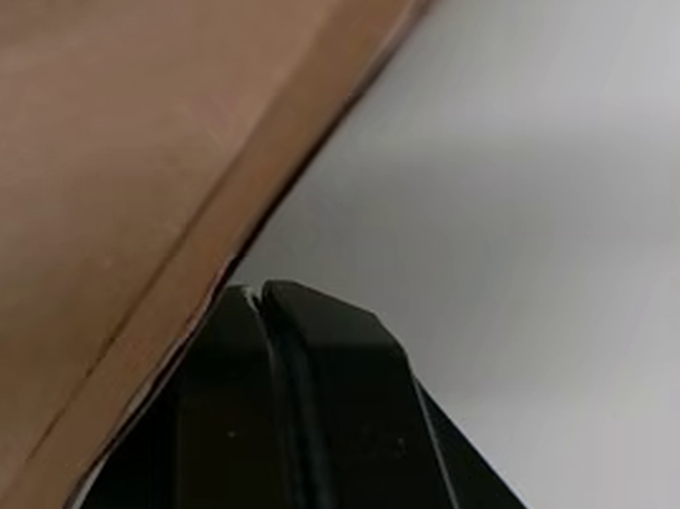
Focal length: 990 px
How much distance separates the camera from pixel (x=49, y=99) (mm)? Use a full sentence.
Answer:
In camera coordinates, pixel (x=49, y=99) has a depth of 113 mm.
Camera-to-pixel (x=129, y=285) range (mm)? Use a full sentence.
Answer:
The distance from the camera to pixel (x=129, y=285) is 113 mm.
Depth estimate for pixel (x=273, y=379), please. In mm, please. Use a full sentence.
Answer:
The estimated depth of pixel (x=273, y=379) from the camera is 73 mm.
